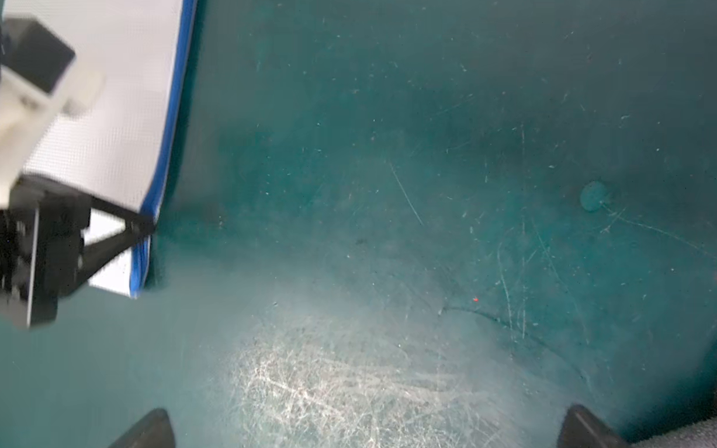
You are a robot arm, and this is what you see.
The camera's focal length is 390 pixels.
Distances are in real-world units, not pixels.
Q1. dist the point at (232, 197) to the point at (89, 447)? Round it.
A1. 23 cm.

Q2. dist the point at (422, 280) to the point at (520, 160)? Round it.
A2. 9 cm.

Q3. dist the point at (355, 236) to the point at (41, 334)? Round it.
A3. 30 cm.

Q4. i need the depth for the point at (232, 197)
Round it.
A4. 29 cm.

Q5. Tell me how far into the scene the point at (355, 236) sits, measured from the camera. Round it.
A5. 26 cm.

Q6. The point at (422, 280) or the point at (41, 334), farther from camera?
A6. The point at (41, 334).

Q7. am i right that the point at (89, 447) is further from camera than the point at (338, 9)
Write 1 for yes and 0 for no.
A7. 1

Q8. At what distance from the camera does the point at (520, 160) appear? Round it.
A8. 23 cm.

